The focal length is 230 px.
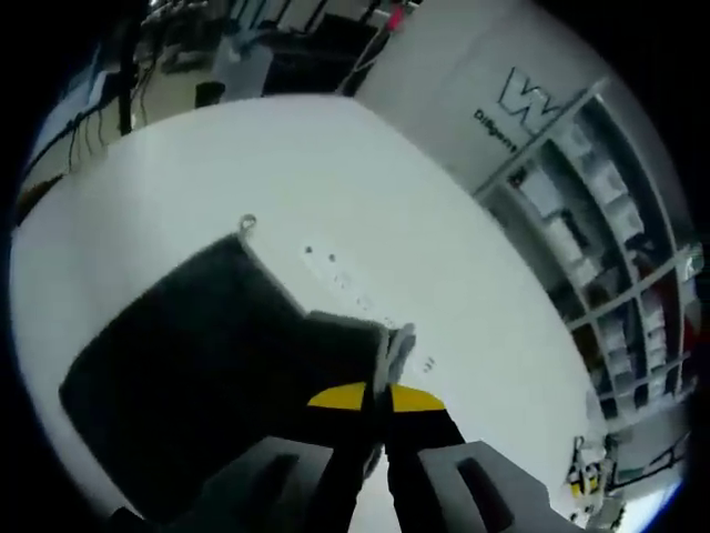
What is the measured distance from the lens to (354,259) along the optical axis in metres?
0.329

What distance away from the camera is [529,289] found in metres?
0.606

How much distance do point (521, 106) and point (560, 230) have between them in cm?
118.6

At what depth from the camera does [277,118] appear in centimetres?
41.9

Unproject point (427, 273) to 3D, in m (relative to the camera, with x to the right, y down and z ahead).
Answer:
(0.097, -0.006, 0.390)

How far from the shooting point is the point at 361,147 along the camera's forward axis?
0.502m

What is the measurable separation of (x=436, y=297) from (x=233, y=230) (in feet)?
1.044

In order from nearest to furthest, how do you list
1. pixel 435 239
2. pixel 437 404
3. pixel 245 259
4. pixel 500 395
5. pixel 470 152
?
pixel 437 404 → pixel 245 259 → pixel 500 395 → pixel 435 239 → pixel 470 152

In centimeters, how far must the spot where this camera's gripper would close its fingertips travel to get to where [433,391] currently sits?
20.1

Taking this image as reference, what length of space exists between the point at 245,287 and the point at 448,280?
0.331 metres

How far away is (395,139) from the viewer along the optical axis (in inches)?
24.86

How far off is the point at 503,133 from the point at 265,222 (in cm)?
230.8

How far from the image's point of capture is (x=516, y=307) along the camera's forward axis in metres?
0.507

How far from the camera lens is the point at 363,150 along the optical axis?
1.635 feet

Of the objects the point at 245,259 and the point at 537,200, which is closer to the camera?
the point at 245,259

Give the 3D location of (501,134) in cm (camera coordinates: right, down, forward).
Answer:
(123.3, -133.3, 164.5)

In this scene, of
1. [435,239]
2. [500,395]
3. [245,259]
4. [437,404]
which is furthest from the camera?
[435,239]

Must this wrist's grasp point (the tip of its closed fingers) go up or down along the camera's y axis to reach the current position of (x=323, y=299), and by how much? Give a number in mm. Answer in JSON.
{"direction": "up", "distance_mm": 29}

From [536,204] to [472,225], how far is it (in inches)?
62.21

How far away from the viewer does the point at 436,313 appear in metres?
0.356

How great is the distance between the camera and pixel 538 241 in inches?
76.72

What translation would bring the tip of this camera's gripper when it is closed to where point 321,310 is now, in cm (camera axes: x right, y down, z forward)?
(-6.8, -1.7, 14.1)

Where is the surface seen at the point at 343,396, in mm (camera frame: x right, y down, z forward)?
(-12, 52, 93)

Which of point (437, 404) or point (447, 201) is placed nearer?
point (437, 404)

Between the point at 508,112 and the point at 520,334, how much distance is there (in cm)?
213.0

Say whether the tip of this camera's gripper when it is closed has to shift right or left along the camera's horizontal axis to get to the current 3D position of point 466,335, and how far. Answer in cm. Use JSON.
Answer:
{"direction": "right", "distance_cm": 15.2}
